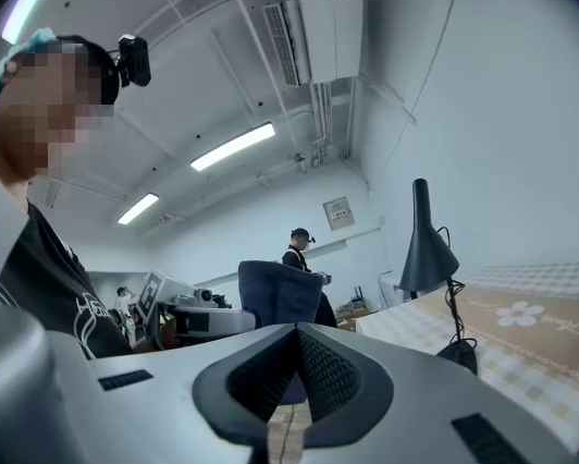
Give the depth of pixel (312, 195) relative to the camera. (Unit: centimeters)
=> Approximately 309.5 centimeters.
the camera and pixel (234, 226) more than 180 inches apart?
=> No.
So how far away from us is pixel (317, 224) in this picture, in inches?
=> Estimated at 117.4 inches.
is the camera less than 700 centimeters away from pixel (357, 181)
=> Yes.
